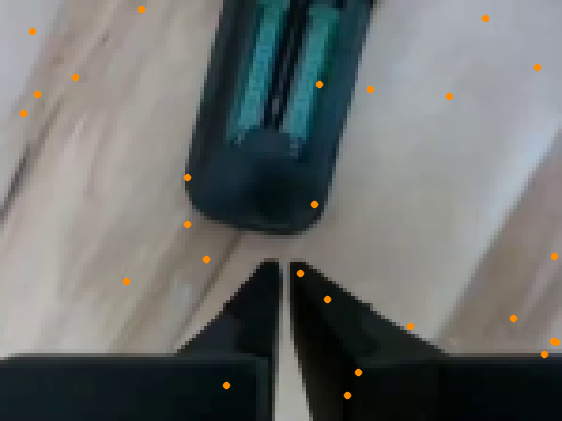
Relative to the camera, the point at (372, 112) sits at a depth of 12.8 cm.
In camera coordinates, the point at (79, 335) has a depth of 11.7 cm.
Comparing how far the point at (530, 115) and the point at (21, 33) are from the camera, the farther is the point at (530, 115).
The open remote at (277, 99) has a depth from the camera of 11.8 cm.
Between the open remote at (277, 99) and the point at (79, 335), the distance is 9.8 cm.
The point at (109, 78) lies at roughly 11.6 cm from the camera.
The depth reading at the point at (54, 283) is 11.6 cm.
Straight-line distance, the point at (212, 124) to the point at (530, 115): 10.6 cm.
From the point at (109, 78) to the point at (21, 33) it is 3.0 cm.
